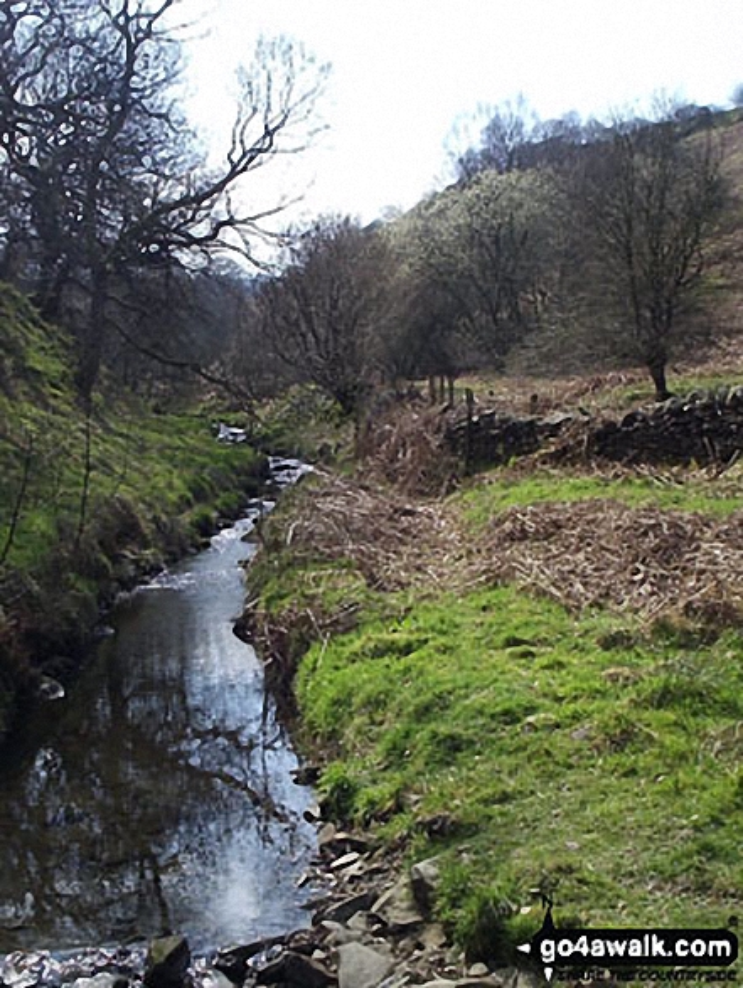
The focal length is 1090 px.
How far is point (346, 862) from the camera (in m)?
9.31
